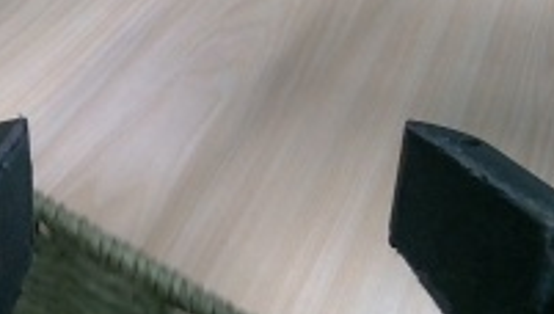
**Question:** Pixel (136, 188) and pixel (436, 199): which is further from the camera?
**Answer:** pixel (136, 188)

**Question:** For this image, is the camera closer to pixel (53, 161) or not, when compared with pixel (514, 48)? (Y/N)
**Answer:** Y

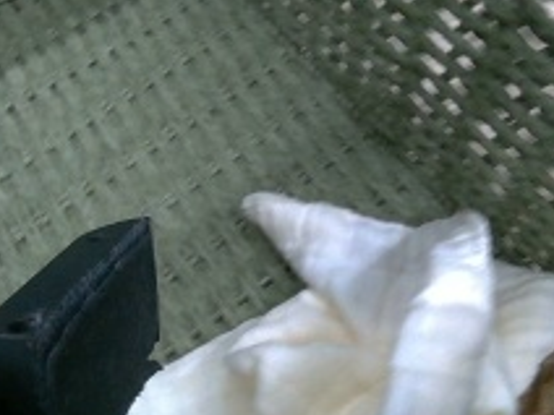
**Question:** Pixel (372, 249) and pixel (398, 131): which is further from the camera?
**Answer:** pixel (398, 131)

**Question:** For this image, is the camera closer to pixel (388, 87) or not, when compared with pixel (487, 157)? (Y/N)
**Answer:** N

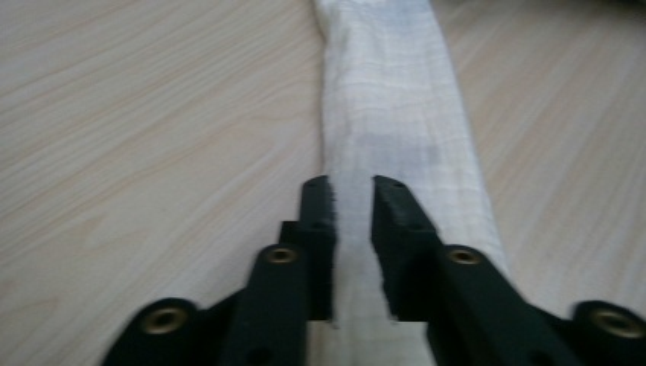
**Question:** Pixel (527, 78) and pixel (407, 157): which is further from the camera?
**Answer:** pixel (527, 78)

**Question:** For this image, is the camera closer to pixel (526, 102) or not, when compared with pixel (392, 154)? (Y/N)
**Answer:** N

